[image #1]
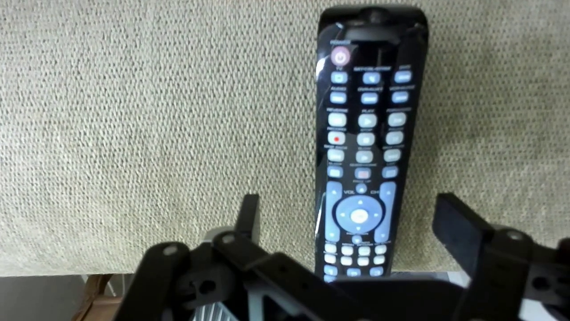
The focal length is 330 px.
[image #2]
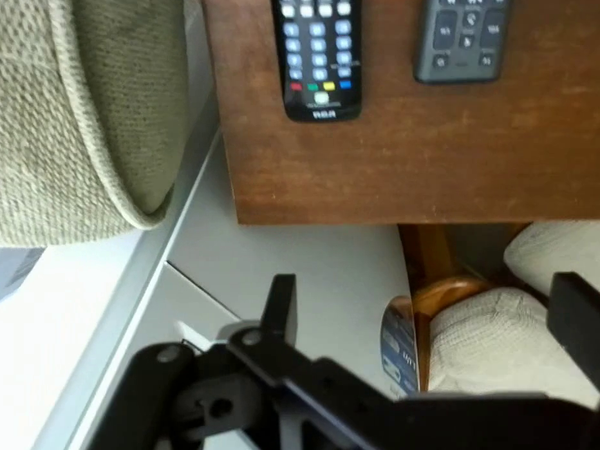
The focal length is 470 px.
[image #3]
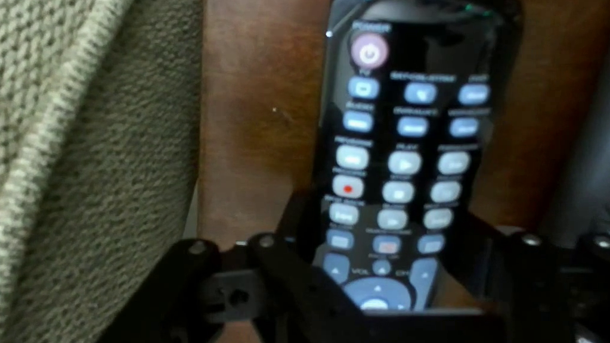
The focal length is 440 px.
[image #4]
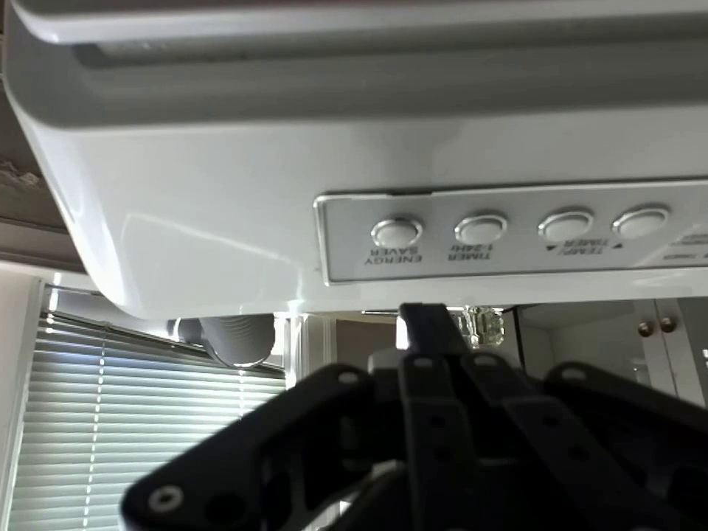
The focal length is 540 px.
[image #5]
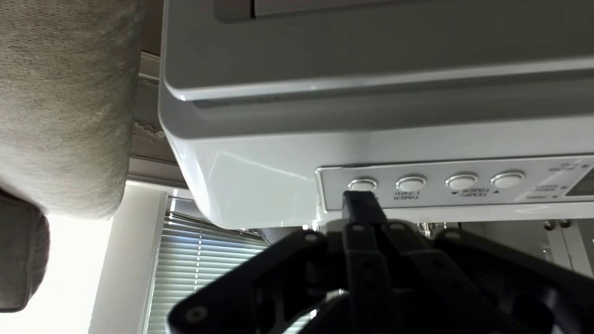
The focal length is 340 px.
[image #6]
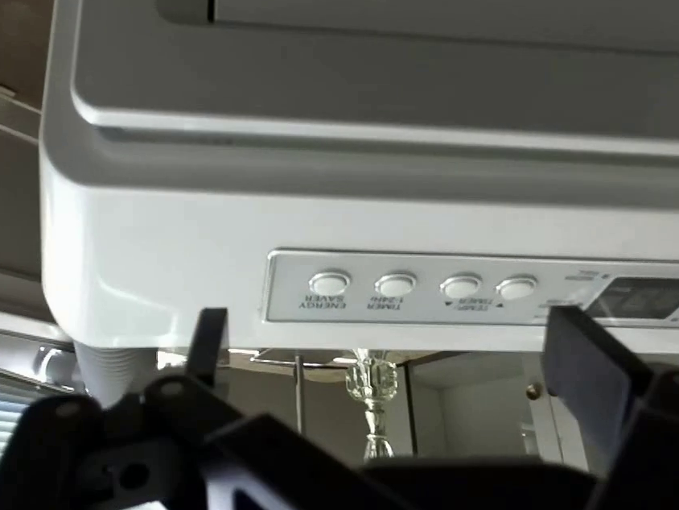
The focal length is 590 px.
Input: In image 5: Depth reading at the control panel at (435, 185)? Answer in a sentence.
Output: Relative to the camera, the control panel at (435, 185) sits at a depth of 18.6 cm.
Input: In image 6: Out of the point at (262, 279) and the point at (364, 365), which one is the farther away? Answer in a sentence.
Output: Between the point at (262, 279) and the point at (364, 365), the more distant from the lens is the point at (364, 365).
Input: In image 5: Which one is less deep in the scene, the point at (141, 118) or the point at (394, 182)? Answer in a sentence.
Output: The nearer to the camera, of the point at (141, 118) and the point at (394, 182), is the point at (394, 182).
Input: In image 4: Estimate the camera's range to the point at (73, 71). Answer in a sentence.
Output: The estimated depth of the point at (73, 71) from the camera is 13.0 cm.
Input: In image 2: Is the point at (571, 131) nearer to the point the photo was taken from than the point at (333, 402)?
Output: no
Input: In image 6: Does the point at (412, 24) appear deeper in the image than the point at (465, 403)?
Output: no
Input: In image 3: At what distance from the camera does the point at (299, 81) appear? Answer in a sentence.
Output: Along the camera's viewing axis, the point at (299, 81) is 14.3 cm out.
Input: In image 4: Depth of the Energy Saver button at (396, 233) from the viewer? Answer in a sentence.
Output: Seen from the camera, the Energy Saver button at (396, 233) lies at a depth of 16.7 cm.
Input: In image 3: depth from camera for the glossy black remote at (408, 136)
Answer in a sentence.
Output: Seen from the camera, the glossy black remote at (408, 136) lies at a depth of 11.8 cm.
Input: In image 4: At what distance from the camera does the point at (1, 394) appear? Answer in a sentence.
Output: The estimated depth of the point at (1, 394) from the camera is 94.6 cm.
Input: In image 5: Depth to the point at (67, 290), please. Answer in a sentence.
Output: Seen from the camera, the point at (67, 290) lies at a depth of 96.0 cm.
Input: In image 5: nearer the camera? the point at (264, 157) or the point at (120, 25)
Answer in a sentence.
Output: Of the point at (264, 157) and the point at (120, 25), the one in front from the camera's view is the point at (264, 157).
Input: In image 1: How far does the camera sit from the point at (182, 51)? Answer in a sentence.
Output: The camera sees the point at (182, 51) at a depth of 18.8 cm.
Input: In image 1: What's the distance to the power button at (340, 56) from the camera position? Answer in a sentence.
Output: Measured from the camera, the power button at (340, 56) is 13.3 cm away.
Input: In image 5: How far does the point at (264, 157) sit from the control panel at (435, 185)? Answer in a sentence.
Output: Between the control panel at (435, 185) and the point at (264, 157), the distance is 9.4 cm.
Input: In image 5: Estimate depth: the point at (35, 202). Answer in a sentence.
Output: The camera sees the point at (35, 202) at a depth of 64.5 cm.
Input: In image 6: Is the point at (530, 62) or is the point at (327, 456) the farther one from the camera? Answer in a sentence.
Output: Of the point at (530, 62) and the point at (327, 456), the camera is farther from the point at (530, 62).
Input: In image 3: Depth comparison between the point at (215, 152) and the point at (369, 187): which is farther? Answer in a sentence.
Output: Ranking the point at (215, 152) and the point at (369, 187) by depth, the farther comes out as the point at (215, 152).
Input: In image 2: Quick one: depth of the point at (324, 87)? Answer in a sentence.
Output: The distance between the lens and the point at (324, 87) is 28.1 cm.
